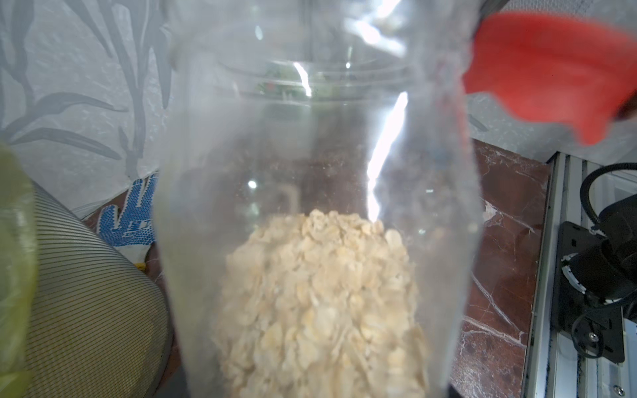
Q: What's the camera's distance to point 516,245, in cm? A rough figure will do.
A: 39 cm
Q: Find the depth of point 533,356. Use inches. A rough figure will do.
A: 11 in
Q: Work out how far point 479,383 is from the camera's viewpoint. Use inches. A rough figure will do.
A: 11 in
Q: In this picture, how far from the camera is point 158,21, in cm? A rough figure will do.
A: 43 cm
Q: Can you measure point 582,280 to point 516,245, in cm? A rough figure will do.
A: 8 cm
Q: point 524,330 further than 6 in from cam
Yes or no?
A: yes
